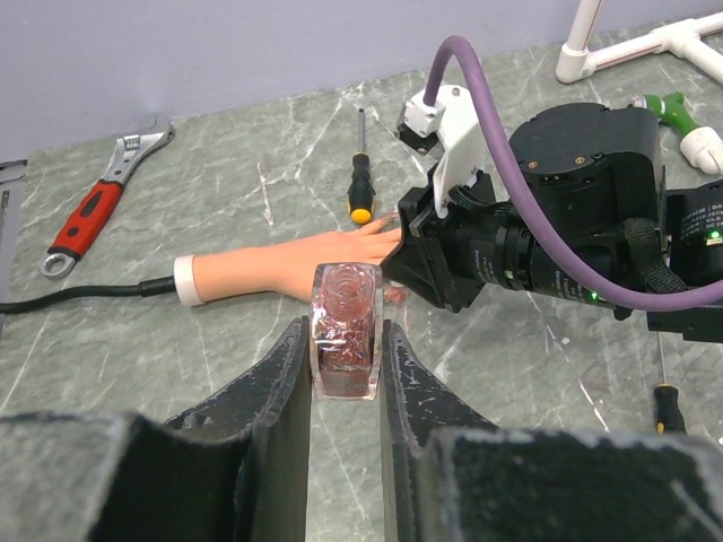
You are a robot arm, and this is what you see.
1. Based on this photo, what's the distance between the spot at pixel column 514, row 364 and the spot at pixel column 436, row 287 (m)?
0.125
2. I need the actual distance from the spot at pixel column 330, row 32 to the spot at pixel column 435, row 394, not the on-screen one. Use m.
0.629
3. Depth reading at the spot at pixel column 277, row 119 (m)?
0.650
4. Is the spot at pixel column 363, row 516 less than 0.8 meters out from the lens?
yep
5. Estimate how far from the lens the spot at pixel column 479, row 172 is. Use m.
0.332
6. Measure the spot at pixel column 363, row 516 to the spot at pixel column 277, row 119, straight line. Use m.
0.492
7. Order the spot at pixel column 330, row 32 and the spot at pixel column 435, row 394 by distance to the camera: which is closest?
spot at pixel column 435, row 394
